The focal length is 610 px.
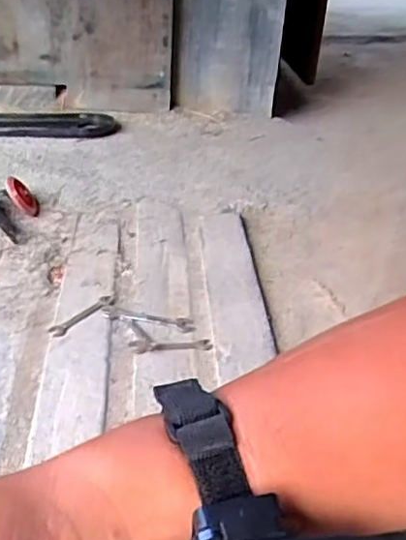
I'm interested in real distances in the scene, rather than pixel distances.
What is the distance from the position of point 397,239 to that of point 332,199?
0.207m

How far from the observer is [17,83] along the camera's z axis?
2.161m

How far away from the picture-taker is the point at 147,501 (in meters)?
0.234

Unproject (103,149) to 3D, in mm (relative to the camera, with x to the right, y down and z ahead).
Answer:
(-301, -361, 1861)

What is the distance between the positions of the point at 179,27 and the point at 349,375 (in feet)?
6.067

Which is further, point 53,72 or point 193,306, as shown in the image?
point 53,72

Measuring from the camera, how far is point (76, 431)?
0.910 meters

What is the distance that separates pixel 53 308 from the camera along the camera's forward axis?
4.032 ft

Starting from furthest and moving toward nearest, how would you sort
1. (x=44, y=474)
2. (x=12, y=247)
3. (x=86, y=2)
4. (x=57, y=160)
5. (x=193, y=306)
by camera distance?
(x=86, y=2) > (x=57, y=160) > (x=12, y=247) > (x=193, y=306) > (x=44, y=474)

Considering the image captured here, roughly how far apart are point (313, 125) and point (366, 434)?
6.763 feet

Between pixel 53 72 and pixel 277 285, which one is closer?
pixel 277 285

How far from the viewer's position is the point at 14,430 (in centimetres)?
91.9

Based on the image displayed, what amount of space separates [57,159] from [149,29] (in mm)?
498

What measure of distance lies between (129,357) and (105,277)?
28.1cm

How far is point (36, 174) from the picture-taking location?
1.694m

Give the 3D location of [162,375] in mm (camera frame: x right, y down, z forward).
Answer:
(-71, 183, 1050)

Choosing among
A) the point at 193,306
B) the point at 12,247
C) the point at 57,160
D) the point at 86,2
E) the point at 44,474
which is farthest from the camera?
the point at 86,2

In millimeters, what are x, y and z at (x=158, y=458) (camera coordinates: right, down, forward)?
(-18, 76, 242)

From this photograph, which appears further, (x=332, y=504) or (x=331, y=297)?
(x=331, y=297)

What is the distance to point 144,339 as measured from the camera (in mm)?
1132

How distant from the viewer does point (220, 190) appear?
1.663 m

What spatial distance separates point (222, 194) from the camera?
1.658m

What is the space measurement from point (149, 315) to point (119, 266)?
204 millimetres
